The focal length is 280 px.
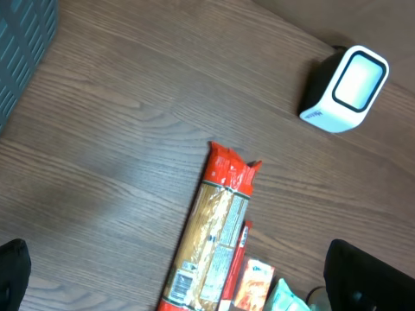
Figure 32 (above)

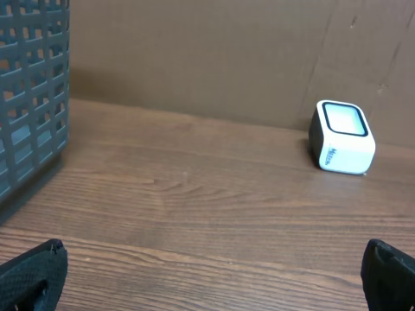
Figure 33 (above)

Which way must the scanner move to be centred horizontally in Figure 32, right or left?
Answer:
left
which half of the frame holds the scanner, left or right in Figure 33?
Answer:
right
